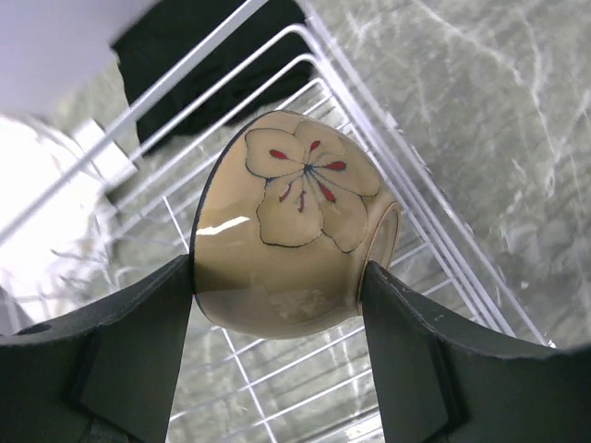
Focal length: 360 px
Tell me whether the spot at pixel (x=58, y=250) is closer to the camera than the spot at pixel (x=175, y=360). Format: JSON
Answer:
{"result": false}
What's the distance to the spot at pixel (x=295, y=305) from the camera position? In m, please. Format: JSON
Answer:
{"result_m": 0.135}
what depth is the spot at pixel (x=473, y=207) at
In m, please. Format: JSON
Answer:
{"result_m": 0.279}
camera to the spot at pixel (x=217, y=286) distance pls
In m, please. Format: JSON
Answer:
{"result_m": 0.134}
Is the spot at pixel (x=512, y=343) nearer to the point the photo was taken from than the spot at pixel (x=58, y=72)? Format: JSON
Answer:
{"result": true}
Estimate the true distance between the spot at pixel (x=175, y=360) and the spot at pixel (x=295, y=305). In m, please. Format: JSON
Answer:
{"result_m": 0.046}
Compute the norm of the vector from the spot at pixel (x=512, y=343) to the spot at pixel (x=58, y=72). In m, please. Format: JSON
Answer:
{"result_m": 0.538}
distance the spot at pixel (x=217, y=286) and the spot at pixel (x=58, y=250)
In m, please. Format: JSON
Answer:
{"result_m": 0.368}
